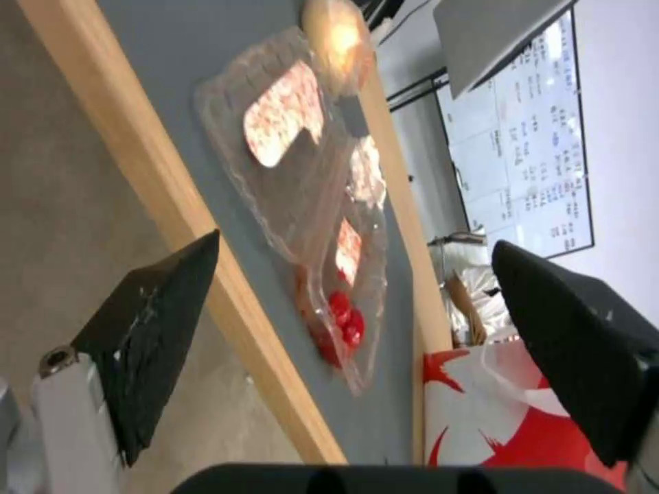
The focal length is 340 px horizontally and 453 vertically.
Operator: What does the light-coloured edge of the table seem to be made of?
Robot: It seems to be made of wood.
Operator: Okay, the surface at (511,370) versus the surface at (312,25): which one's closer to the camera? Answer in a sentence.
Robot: Between the surface at (511,370) and the surface at (312,25), the one closer to the camera is the surface at (312,25).
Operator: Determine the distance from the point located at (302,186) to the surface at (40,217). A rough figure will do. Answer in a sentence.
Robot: In the real scene, the point located at (302,186) and the surface at (40,217) are separated by 81 cm, point to point.
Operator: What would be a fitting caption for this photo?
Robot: A gripper hovers over a wood-edged table holding a clear plastic container with red items inside.
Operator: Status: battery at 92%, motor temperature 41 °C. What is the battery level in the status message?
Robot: 92%
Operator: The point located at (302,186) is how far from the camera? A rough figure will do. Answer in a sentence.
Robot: The point located at (302,186) lies at roughly 28 cm from the camera.
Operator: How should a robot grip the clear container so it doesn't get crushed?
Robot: Gently, with light pressure
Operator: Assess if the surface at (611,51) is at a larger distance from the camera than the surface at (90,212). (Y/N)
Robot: Y
